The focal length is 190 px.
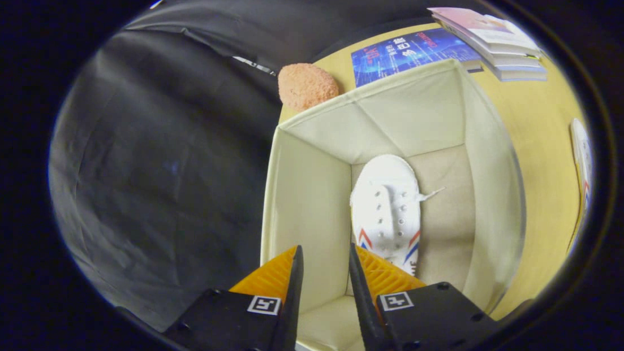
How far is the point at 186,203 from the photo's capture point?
18.19 inches

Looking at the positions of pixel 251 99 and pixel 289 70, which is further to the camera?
pixel 251 99

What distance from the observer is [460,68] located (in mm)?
71

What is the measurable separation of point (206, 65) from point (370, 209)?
2.451 feet

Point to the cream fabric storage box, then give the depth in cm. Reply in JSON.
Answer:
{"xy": [309, 194], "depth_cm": 21.1}

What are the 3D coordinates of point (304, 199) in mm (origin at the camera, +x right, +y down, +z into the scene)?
(-8, 30, 204)

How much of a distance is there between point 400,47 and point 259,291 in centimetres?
47.4

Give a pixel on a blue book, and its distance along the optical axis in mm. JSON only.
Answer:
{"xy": [411, 52], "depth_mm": 243}

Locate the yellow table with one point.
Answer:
(541, 132)

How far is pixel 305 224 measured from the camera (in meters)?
0.198

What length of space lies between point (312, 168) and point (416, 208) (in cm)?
13.5

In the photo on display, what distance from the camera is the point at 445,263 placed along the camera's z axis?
0.161 metres

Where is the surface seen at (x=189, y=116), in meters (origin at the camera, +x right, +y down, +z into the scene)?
(-0.400, -0.220, 0.475)

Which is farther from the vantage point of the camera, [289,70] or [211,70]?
[211,70]

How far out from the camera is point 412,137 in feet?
0.581

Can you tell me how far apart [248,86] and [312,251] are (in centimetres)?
68.5

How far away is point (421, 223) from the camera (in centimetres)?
20.1

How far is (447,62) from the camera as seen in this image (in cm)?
7.3

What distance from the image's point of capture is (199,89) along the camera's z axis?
0.488 meters

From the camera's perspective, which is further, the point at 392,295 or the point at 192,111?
the point at 192,111

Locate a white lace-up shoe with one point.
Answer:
(387, 206)
